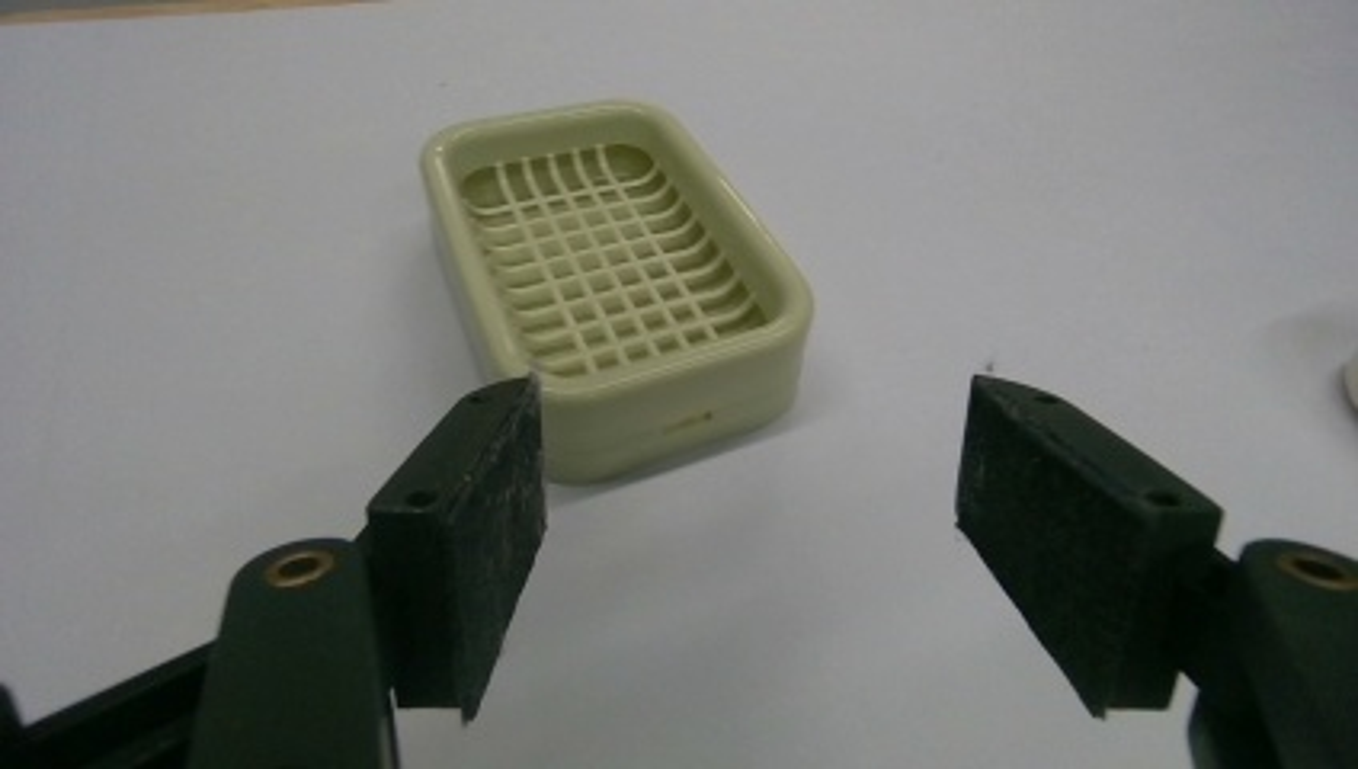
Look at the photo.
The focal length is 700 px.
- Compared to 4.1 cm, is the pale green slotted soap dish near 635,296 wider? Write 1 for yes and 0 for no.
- 1
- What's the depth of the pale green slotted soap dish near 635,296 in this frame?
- 20.1 cm
